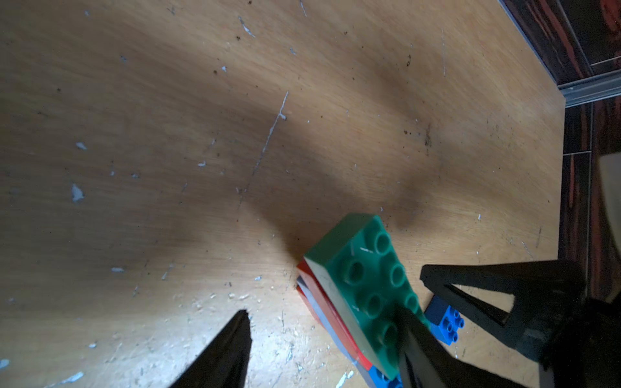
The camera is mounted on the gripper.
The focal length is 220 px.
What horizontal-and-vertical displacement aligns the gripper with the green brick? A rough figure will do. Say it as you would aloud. right: one centimetre, up: three centimetres
